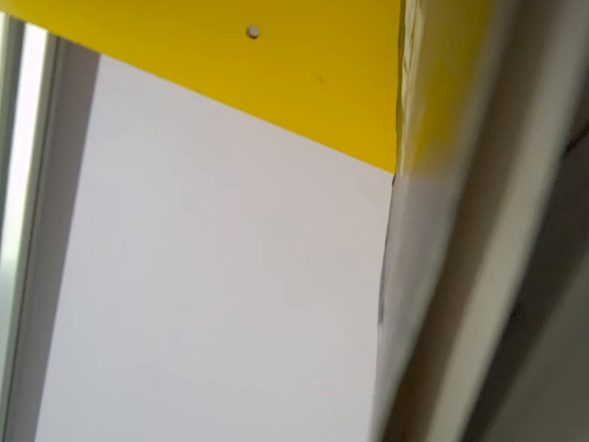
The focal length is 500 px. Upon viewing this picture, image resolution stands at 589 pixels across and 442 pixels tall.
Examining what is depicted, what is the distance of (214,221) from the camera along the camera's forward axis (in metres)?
0.370

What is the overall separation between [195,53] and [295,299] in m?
0.192

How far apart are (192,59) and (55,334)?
0.244 metres

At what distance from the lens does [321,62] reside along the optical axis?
0.863ft

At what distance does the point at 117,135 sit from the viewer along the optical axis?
34.8cm

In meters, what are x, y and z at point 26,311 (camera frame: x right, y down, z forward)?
(-0.181, 0.061, 0.391)

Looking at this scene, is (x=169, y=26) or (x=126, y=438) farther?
(x=126, y=438)

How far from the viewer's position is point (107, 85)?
13.25 inches

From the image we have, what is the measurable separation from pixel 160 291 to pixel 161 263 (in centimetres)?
2.3

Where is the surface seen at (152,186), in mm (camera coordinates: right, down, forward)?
(-89, -20, 362)

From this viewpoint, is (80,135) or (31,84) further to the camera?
(80,135)

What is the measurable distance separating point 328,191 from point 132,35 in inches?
5.93

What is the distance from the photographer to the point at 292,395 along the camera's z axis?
1.427 feet

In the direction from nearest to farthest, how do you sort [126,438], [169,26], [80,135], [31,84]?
[169,26]
[31,84]
[80,135]
[126,438]

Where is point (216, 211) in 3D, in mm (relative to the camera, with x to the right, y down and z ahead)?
(-50, -5, 368)

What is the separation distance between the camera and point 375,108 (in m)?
0.270

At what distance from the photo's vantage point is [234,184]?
1.178ft

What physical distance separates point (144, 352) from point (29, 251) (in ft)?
0.348

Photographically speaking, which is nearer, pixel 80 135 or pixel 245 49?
pixel 245 49

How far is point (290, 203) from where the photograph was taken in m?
0.363

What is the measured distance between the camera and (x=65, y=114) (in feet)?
1.124

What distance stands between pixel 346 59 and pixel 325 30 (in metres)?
0.016

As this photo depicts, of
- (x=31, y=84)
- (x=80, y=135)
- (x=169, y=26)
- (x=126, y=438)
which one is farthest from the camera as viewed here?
(x=126, y=438)
